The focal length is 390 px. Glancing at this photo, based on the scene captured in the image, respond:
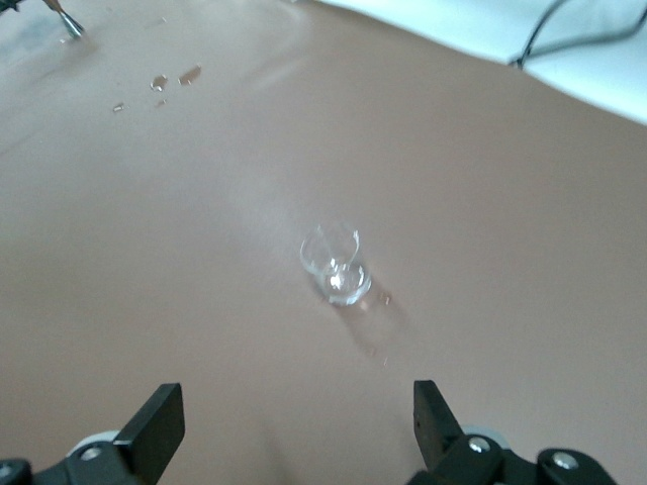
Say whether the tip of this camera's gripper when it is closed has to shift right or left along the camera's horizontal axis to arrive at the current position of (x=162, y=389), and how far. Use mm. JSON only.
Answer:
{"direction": "left", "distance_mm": 49}

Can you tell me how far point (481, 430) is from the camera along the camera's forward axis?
249 millimetres

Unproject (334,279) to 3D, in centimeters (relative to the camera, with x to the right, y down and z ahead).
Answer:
(0.8, 3.2, 35.2)

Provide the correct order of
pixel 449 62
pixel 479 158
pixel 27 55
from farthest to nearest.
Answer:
1. pixel 27 55
2. pixel 449 62
3. pixel 479 158

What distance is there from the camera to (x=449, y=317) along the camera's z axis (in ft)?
0.99

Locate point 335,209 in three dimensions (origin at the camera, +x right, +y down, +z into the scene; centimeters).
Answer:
(1.0, -3.5, 40.4)

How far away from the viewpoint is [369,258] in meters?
0.36

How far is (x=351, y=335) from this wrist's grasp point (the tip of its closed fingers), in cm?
15.9

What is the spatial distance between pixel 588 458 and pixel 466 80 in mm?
447

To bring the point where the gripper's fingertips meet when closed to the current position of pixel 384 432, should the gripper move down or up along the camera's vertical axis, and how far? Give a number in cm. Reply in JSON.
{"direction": "down", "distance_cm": 7.1}

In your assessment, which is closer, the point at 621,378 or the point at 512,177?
the point at 621,378

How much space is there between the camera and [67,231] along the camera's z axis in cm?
52.0

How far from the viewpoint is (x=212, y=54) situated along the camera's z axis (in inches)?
27.50

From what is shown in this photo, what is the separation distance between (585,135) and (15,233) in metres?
0.72

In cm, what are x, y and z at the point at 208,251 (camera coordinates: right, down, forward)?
(-12.7, 0.8, 42.3)

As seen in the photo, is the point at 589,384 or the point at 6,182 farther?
the point at 6,182

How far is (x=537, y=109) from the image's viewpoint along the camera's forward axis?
1.305 ft

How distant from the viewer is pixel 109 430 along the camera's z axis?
0.33 m

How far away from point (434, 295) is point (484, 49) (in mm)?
362

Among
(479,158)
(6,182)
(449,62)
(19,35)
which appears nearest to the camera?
(479,158)

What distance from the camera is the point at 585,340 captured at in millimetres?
265

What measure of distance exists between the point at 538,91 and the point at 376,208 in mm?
218

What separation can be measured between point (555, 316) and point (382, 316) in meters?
0.13

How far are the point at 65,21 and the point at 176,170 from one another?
34.23 inches

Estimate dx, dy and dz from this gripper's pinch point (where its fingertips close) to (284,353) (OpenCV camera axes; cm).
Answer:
(-2.4, 3.2, 16.4)

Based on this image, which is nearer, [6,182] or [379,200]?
[379,200]

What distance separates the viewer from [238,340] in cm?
34.8
